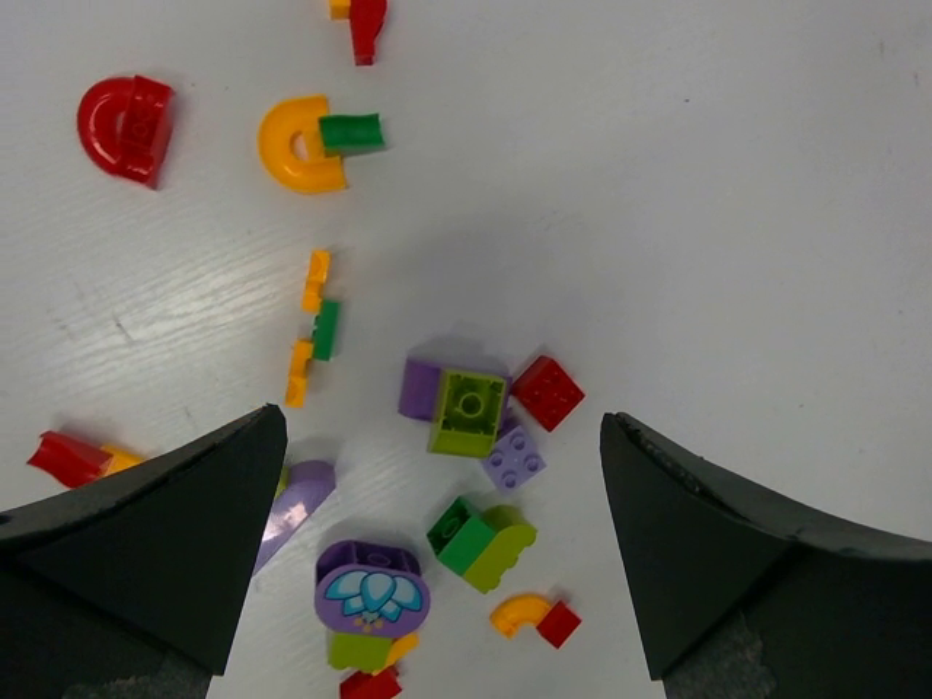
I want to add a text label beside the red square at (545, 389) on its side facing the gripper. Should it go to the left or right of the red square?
Left.
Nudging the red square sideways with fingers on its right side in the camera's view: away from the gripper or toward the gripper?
Toward the gripper.
